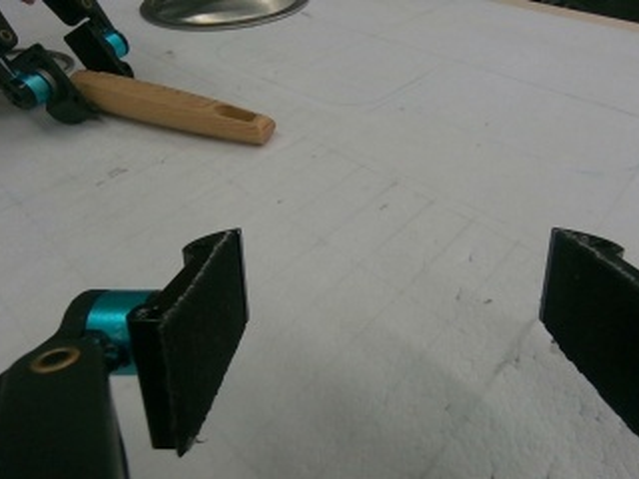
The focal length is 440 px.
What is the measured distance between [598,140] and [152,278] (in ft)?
0.696

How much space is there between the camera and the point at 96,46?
0.814 feet

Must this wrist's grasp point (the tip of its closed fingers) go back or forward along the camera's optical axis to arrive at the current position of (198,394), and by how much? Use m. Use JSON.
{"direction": "back", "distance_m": 0.038}

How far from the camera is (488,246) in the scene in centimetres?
15.9

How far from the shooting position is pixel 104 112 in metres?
0.256

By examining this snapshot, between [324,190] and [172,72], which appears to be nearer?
[324,190]

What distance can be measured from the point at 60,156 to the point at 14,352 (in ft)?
0.385

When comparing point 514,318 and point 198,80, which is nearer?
point 514,318

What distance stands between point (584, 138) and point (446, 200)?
8.9cm

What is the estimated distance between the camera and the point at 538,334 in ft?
0.430

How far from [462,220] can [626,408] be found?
10.7cm

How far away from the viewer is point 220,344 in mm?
84

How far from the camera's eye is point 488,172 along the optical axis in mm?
192

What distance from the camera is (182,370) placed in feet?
0.228

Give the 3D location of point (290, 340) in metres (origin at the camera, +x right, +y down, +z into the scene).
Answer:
(-0.009, 0.032, 0.138)

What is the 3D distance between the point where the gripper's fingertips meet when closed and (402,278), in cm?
4.3

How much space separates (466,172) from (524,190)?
1.03 inches

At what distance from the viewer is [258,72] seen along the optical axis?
0.930 feet

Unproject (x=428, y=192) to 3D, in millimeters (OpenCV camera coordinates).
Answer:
(47, -20, 185)

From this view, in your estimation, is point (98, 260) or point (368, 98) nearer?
point (98, 260)

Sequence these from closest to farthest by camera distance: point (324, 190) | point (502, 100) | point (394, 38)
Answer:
point (324, 190) → point (502, 100) → point (394, 38)

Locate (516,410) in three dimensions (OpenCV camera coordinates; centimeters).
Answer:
(5.4, 4.7, 11.5)

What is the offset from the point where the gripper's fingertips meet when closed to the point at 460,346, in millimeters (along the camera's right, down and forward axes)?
(27, 27, 19)

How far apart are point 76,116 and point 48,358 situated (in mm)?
219

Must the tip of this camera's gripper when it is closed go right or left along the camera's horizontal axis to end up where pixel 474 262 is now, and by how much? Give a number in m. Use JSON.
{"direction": "right", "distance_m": 0.040}

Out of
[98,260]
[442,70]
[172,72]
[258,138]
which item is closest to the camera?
[98,260]

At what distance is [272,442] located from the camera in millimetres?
115
